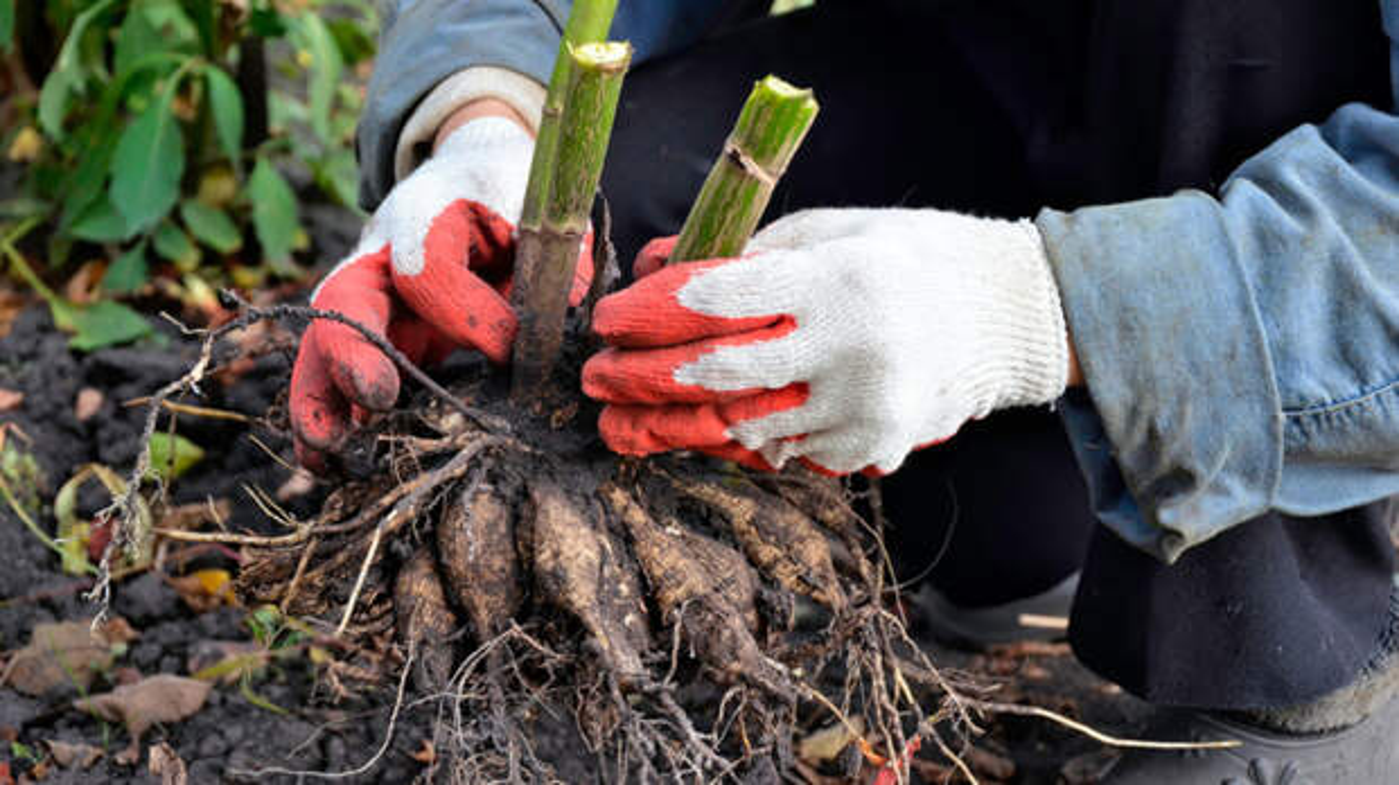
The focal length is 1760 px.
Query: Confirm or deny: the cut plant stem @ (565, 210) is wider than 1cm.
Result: yes
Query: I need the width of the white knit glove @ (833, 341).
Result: 9.7cm
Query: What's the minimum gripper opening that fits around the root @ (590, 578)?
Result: 3.1cm
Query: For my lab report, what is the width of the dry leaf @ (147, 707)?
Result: 3.3cm
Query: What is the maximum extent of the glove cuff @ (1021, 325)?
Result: 6.9cm
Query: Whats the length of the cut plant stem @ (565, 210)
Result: 13.9cm
